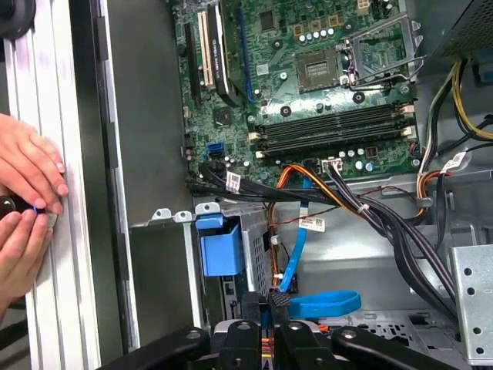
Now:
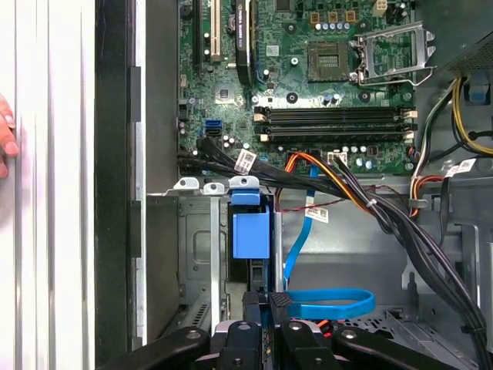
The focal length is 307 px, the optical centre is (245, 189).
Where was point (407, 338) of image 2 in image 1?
[421, 345]
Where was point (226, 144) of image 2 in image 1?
[228, 164]
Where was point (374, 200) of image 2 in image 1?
[366, 205]
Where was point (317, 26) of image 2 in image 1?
[301, 38]
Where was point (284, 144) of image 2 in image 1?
[282, 157]
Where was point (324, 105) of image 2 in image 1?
[318, 113]
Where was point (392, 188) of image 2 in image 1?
[399, 187]
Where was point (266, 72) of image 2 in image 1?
[256, 91]
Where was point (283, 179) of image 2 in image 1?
[270, 194]
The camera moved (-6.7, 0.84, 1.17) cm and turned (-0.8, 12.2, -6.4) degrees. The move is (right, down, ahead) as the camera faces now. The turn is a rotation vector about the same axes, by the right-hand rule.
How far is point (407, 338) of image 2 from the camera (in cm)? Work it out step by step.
Same point in image 1: (421, 345)
Lens distortion: small
Corrected for the turn = (421, 345) rotated by (0.8, -12.2, 6.4) degrees = (326, 340)
Parallax in x = 326 - 407 = -81 px
Pixels from centre = 326 - 245 = 81 px
Depth = (focal length × move right - pixels from centre × move ahead) / parallax = (307 × (-6.7) - 81 × 1.17) / (-81) = (-2056.9 - 94.77) / (-81) = -2151.67 / (-81) = 26.6 cm
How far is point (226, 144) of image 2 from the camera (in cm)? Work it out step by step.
Same point in image 1: (228, 164)
Lens distortion: small
Corrected for the turn = (228, 164) rotated by (0.8, -12.2, 6.4) degrees = (164, 153)
Parallax in x = 164 - 226 = -62 px
Pixels from centre = 164 - 245 = -81 px
Depth = (focal length × move right - pixels from centre × move ahead) / parallax = (307 × (-6.7) - (-81) × 1.17) / (-62) = (-2056.9 - (-94.77)) / (-62) = -1962.13 / (-62) = 31.6 cm
